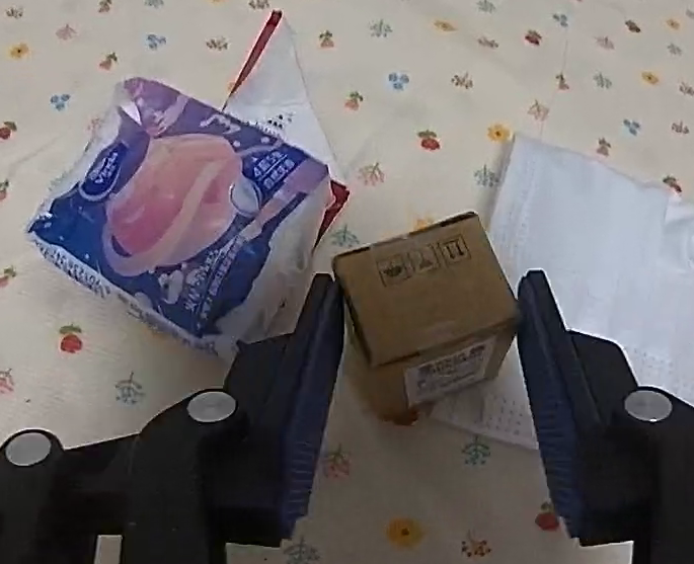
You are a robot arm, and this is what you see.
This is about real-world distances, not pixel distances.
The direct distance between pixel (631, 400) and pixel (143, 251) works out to 10.9 cm.
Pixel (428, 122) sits 19.7 cm from the camera.
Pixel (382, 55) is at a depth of 20.8 cm.
